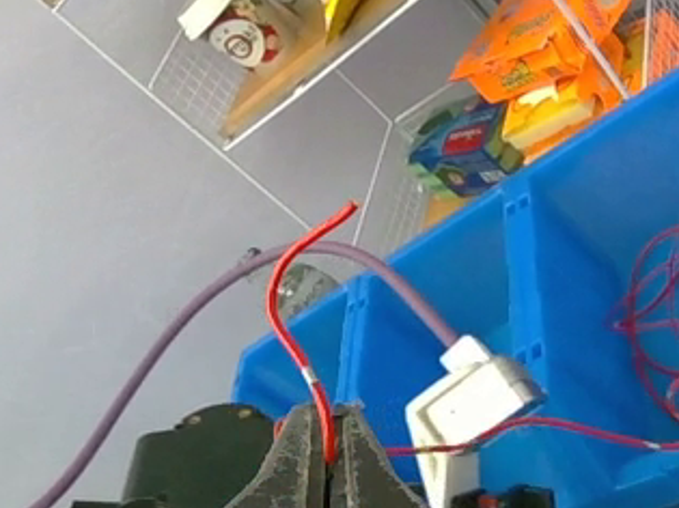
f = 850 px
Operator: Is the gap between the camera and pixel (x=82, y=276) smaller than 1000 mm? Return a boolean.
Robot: true
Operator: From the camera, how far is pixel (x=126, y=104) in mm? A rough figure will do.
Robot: 807
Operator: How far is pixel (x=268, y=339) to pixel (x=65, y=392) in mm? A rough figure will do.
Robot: 214
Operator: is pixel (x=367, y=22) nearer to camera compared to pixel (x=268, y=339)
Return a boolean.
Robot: true
